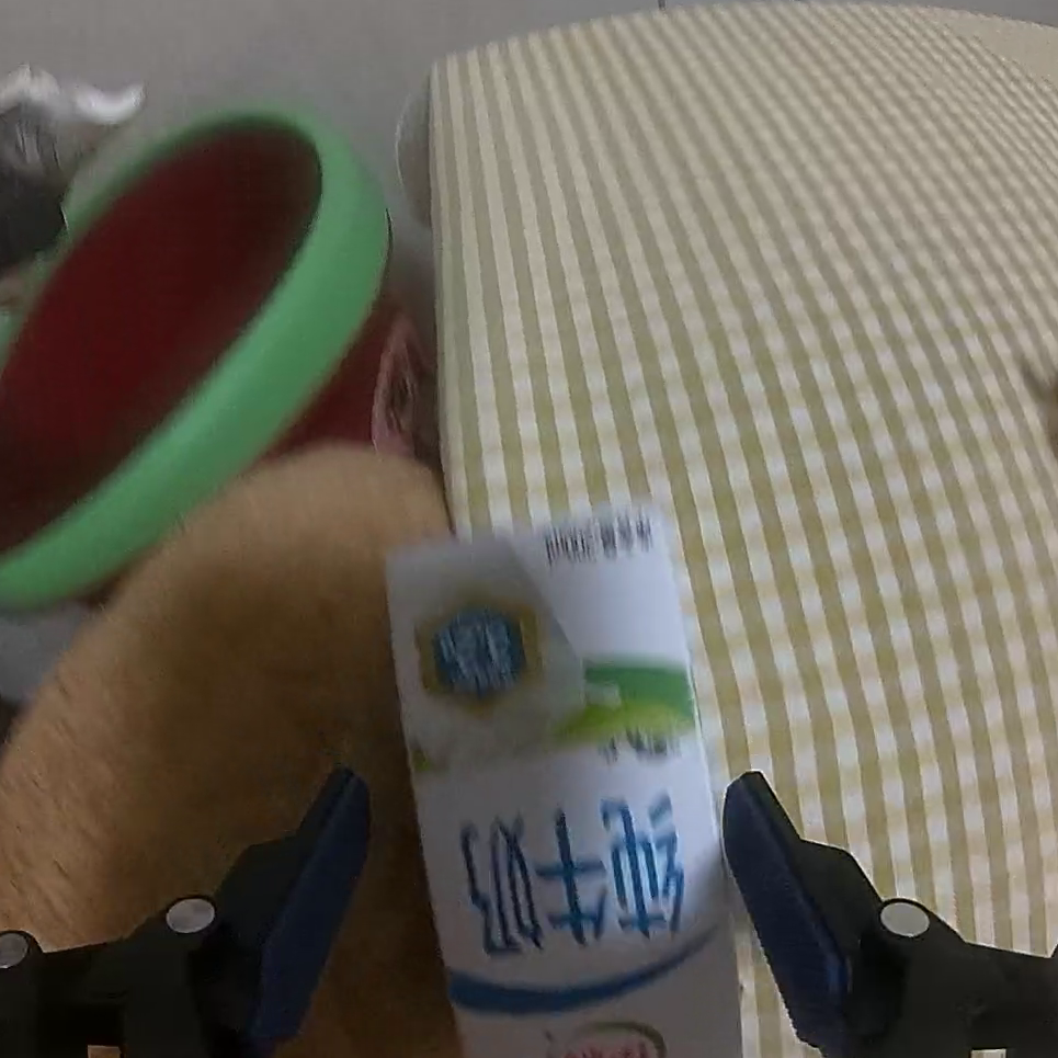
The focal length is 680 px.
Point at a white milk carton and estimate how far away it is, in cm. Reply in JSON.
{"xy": [561, 788], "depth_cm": 9.9}
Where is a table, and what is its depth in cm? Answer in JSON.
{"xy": [852, 340], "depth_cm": 12.6}
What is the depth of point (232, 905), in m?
0.075
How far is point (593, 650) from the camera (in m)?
0.103
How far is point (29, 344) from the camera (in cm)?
24.5
